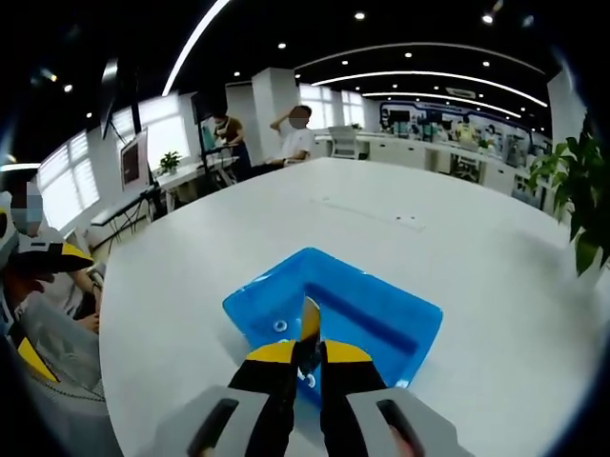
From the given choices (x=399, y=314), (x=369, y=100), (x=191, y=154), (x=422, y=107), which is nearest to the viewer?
(x=399, y=314)

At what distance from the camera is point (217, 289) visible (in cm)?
26.6

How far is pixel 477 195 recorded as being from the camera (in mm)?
484

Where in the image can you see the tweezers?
[309, 320]

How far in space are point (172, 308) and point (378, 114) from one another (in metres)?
6.920

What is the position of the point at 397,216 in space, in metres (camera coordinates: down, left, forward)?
(-0.054, -0.192, 0.398)

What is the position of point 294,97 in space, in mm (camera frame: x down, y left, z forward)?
(-2624, 255, 2975)

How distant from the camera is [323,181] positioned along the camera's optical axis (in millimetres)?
660

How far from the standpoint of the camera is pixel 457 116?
316.2 centimetres

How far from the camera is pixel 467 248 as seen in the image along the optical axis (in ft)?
0.917

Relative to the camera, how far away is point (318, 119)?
14.416 feet

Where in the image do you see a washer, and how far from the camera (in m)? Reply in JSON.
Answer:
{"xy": [280, 325], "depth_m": 0.204}

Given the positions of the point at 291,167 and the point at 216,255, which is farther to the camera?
the point at 291,167

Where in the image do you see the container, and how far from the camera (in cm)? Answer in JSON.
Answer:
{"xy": [373, 320], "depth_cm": 19.4}

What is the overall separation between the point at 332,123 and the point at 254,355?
5593 mm

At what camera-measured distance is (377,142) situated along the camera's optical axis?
2126mm

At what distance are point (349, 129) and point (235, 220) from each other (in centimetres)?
239.0

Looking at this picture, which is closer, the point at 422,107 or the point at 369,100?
the point at 422,107

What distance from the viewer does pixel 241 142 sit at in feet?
6.882

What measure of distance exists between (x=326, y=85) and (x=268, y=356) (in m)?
5.784
